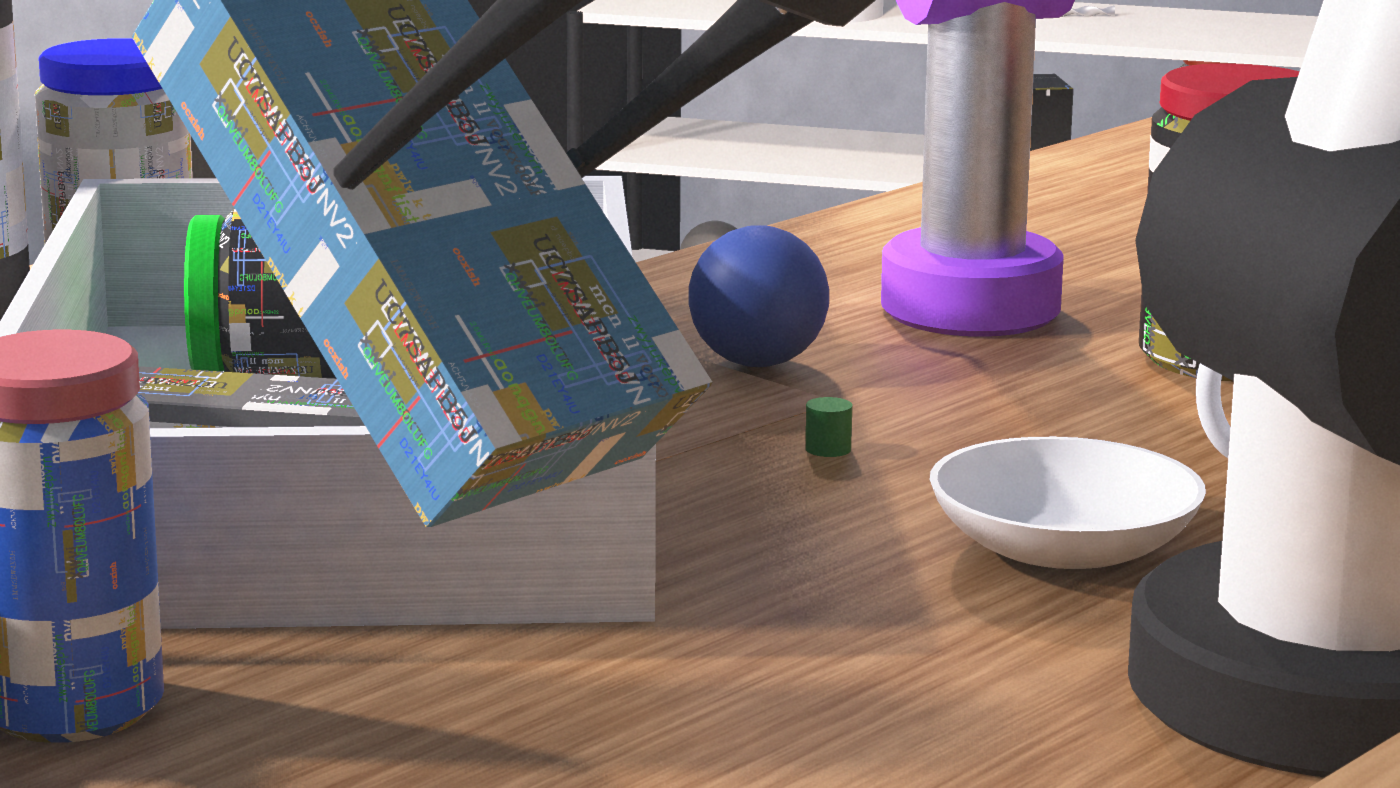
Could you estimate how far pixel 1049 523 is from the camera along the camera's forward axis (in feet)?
3.831

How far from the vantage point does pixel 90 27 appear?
3.786 m

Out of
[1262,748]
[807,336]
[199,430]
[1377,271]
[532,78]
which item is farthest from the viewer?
[532,78]

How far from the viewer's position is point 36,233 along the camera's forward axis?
382.8 cm

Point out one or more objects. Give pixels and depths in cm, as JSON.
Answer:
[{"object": "cylinder", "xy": [828, 427], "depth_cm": 124.9}, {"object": "ball", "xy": [758, 296], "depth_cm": 133.2}]

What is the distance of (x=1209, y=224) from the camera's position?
3.161ft

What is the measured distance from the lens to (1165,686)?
3.233 feet

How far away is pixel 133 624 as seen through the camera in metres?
0.970

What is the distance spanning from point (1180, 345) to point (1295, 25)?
1.609 m

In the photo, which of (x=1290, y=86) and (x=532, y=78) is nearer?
(x=1290, y=86)

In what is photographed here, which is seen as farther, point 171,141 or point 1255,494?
point 171,141

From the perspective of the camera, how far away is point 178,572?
106.0 cm

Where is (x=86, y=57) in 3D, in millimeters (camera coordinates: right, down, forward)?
(-302, -165, 1423)

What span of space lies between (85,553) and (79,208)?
42.8 centimetres

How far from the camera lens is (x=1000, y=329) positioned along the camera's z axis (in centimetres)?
141.8

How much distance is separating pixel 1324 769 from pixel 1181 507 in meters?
0.212

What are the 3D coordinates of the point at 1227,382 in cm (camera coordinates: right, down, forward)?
(24.7, -0.5, 135.7)

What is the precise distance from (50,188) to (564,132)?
146.2cm
